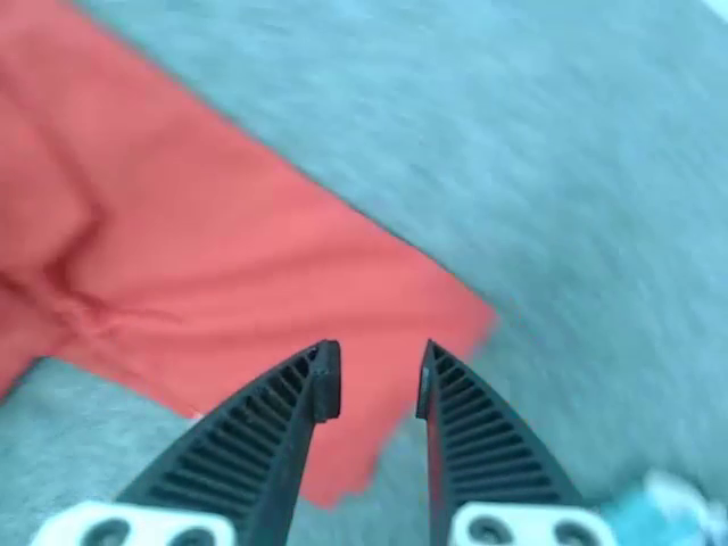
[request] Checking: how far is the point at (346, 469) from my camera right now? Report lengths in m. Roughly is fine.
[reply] Roughly 0.30 m.
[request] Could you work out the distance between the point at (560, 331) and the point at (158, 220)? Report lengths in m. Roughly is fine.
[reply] Roughly 0.24 m in a straight line.
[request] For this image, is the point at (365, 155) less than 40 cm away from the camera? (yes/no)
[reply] yes
